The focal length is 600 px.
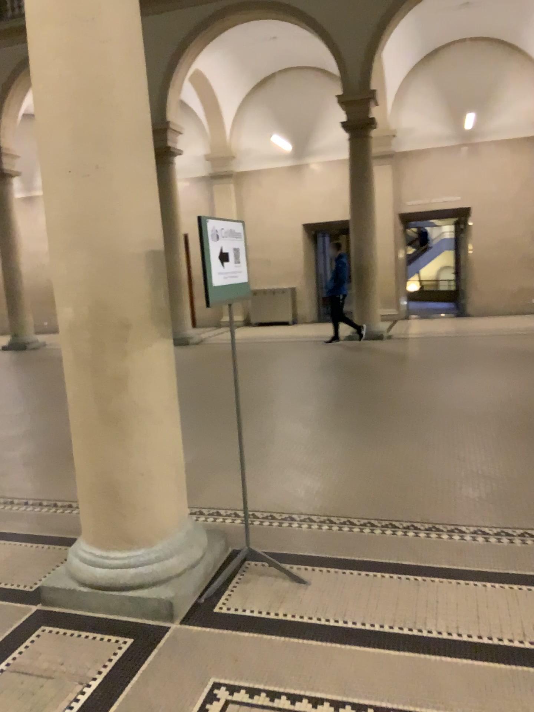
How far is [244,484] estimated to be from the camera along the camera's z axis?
4438 millimetres

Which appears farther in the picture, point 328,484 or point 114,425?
point 328,484

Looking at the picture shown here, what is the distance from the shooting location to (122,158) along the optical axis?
2.65 metres

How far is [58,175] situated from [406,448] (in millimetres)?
3431

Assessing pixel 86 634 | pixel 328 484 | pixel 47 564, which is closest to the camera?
pixel 86 634

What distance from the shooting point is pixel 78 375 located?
2.80 m

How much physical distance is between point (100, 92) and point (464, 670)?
9.14 feet

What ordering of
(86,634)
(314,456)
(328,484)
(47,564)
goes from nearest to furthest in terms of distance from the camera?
(86,634) < (47,564) < (328,484) < (314,456)

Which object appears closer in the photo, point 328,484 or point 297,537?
point 297,537

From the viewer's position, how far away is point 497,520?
3.50m

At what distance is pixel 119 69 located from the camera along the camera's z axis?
2.59 m

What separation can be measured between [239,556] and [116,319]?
1494mm

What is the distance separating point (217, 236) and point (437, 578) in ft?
6.47

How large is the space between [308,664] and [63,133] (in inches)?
96.2

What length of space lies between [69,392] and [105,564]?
0.84m

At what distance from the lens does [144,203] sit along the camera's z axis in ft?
8.96

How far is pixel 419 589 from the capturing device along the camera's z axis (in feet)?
9.31

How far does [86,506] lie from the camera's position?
284 centimetres

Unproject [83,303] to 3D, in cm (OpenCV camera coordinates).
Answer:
(-83, -20, 270)

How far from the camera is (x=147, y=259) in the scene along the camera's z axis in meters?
2.76

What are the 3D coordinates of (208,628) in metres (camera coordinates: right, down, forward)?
(-0.25, 1.23, 2.62)

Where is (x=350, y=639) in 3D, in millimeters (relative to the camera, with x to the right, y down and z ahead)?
(352, 1214, 2479)
